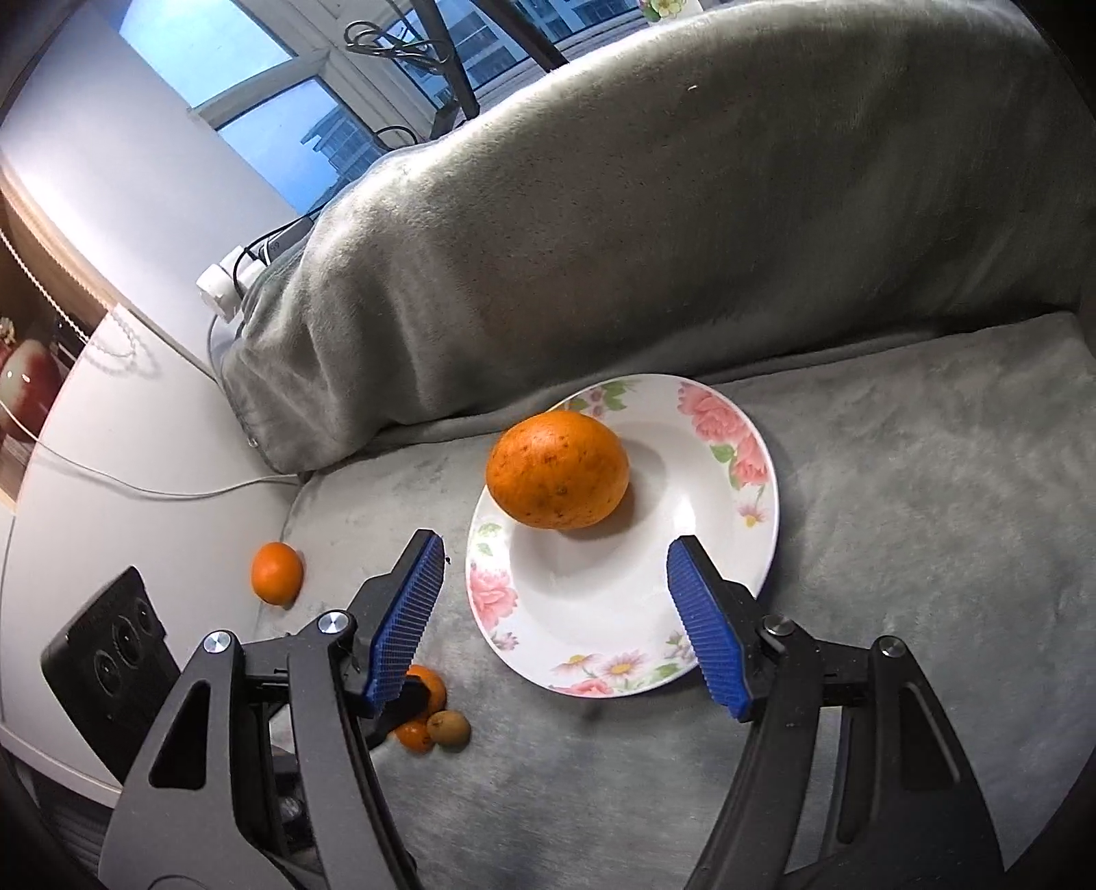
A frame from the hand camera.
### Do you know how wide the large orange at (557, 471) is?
roughly 7.3 cm

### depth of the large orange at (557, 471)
roughly 19.8 cm

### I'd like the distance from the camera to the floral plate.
roughly 21.6 cm

